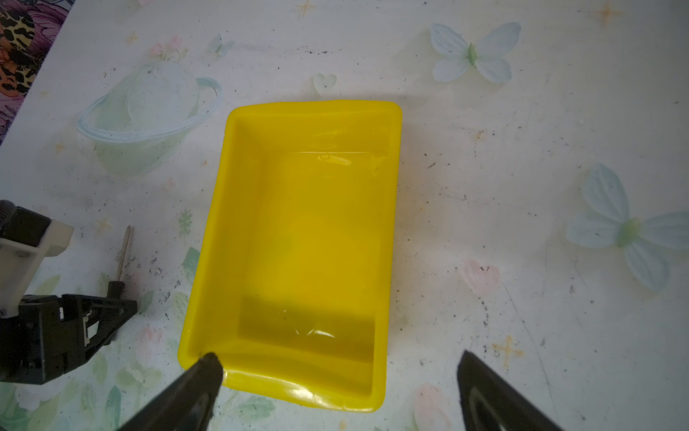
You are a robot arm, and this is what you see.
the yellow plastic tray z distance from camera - 11.0 inches.
